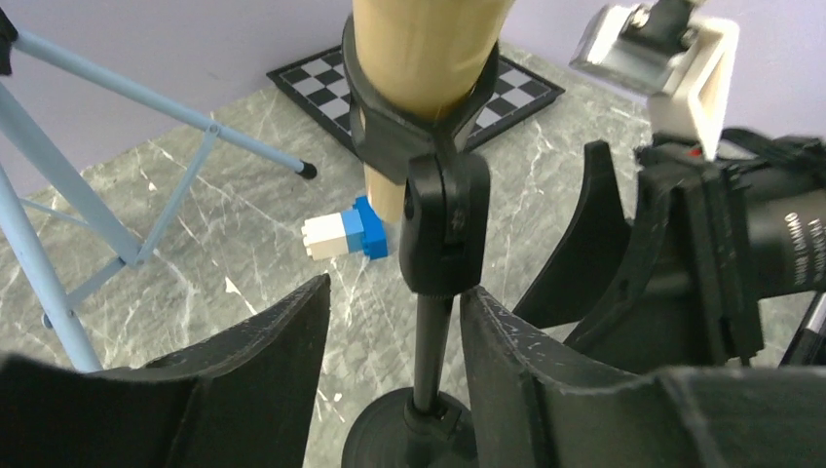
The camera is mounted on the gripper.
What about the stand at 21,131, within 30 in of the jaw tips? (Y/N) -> Y.
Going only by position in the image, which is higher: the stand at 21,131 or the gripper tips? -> The stand at 21,131.
